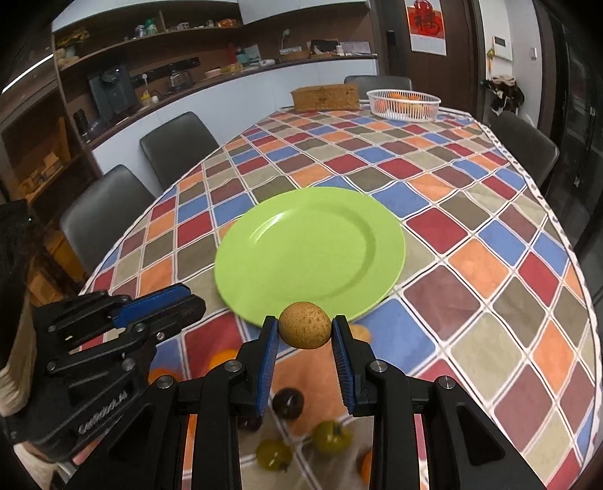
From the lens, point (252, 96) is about 1346 millimetres away.
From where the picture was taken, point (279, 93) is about 1559 millimetres away.
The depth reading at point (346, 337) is 95 millimetres.
